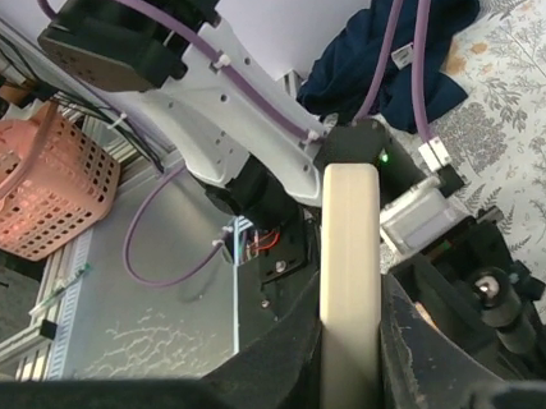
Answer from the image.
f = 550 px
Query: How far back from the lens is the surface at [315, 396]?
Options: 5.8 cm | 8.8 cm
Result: 8.8 cm
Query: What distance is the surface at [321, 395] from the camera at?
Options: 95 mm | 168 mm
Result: 95 mm
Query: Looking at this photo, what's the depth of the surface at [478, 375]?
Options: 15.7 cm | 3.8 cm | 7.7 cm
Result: 7.7 cm
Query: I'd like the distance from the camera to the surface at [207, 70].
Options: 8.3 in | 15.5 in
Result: 15.5 in
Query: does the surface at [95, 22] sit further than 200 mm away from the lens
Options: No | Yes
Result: Yes
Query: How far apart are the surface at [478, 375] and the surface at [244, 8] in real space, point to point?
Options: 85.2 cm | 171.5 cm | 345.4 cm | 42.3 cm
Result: 85.2 cm
